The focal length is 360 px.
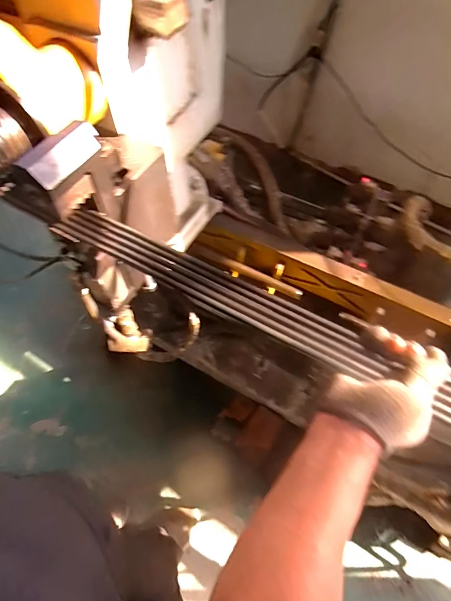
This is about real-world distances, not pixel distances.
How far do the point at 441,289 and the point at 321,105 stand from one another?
1.102 meters

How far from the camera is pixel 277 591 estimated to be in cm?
30.2

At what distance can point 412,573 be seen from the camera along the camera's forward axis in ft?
3.886

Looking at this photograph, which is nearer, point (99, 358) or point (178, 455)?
point (178, 455)

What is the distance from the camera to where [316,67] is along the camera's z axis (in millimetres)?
1570

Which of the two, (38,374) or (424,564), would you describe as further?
(38,374)

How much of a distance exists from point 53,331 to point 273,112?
1.469 metres

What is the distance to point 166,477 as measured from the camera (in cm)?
131.9

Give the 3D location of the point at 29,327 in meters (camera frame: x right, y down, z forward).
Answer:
(-0.914, 0.124, 1.660)

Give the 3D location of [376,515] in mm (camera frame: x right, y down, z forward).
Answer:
(502, 718, 1241)

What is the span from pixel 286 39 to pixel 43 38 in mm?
1213

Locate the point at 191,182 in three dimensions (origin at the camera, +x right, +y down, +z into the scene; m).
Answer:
(-0.101, -0.348, 1.060)

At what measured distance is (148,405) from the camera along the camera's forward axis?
57.70 inches

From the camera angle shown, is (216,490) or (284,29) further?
(284,29)

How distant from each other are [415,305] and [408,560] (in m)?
0.857

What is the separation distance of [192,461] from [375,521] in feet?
2.121

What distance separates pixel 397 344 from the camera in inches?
16.73

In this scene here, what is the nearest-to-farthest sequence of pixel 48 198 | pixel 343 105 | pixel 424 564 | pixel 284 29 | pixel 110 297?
1. pixel 48 198
2. pixel 110 297
3. pixel 424 564
4. pixel 284 29
5. pixel 343 105

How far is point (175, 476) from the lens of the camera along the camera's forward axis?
1316 mm

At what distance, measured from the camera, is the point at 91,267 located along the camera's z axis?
59.6cm

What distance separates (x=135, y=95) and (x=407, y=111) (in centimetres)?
150.9

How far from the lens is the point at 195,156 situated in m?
1.345

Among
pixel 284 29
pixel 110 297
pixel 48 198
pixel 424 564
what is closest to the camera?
pixel 48 198
